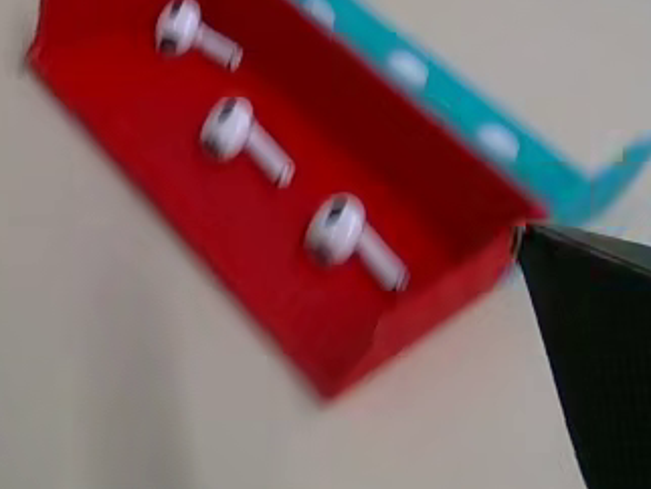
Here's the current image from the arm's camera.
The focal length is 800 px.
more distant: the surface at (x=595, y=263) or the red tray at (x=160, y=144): red tray at (x=160, y=144)
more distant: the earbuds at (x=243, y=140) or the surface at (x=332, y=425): earbuds at (x=243, y=140)
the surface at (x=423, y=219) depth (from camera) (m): 0.25
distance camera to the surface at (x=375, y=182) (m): 0.26
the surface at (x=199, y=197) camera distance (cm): 23
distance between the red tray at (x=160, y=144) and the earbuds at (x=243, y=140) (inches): 1
